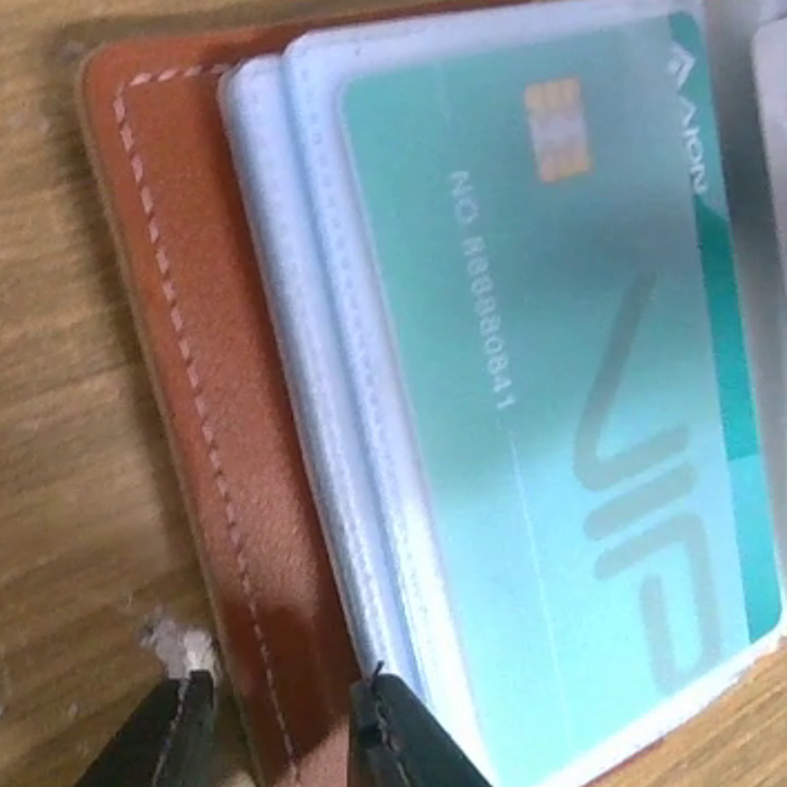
The vector from the wallet at (272, 532) to the teal credit card at (539, 178) has a length of 5.0 cm.
The true length of the teal credit card at (539, 178), not its pixel size, is 8.5 cm.
